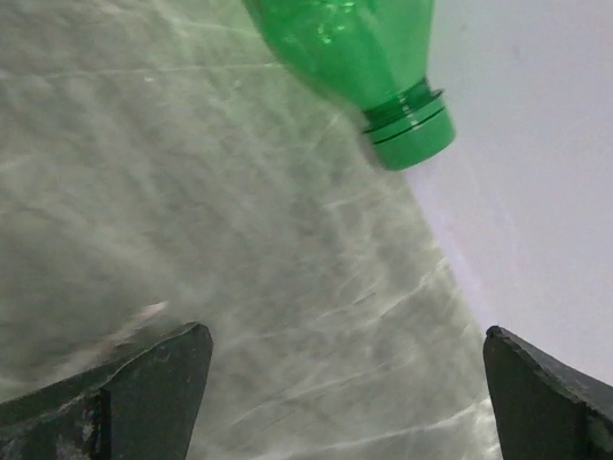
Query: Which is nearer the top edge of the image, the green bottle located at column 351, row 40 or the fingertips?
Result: The green bottle located at column 351, row 40
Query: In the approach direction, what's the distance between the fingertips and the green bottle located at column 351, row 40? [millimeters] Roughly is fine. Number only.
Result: 82
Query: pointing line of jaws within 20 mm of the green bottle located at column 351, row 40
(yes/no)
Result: No
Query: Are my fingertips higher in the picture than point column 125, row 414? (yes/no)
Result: Yes
